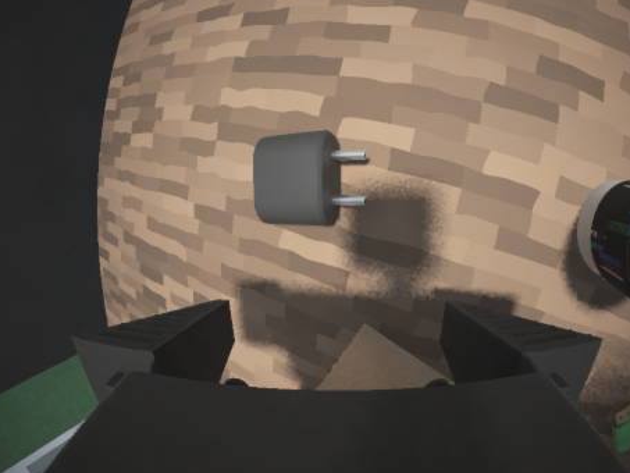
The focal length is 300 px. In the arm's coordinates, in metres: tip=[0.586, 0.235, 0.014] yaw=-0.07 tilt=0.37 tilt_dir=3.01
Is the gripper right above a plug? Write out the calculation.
Plug: at (302, 178)
Going straight down, the gripper lands at: (373, 281)
Gap right in the image ≈ -0.024 m
Gap up in the image ≈ 0.047 m
Image right, in the arm's axes = (cos(yaw), sin(yaw)) = (cos(-0.07), sin(-0.07)) = (0.998, -0.070)
Image up, in the arm's axes = (-sin(yaw), cos(yaw)) = (0.070, 0.998)
Move = gap right × image right + gap up × image up = -0.024 × (0.998, -0.070) + 0.047 × (0.070, 0.998) = (-0.021, 0.049) m
Goal = tip + move = (0.586, 0.235) + (-0.021, 0.049) = (0.565, 0.284) m
Length of the move = √((-0.021)² + 0.049²) = 0.053 m
Lined up (within 0.02 m)? 0.053 ≥ 0.02, so no
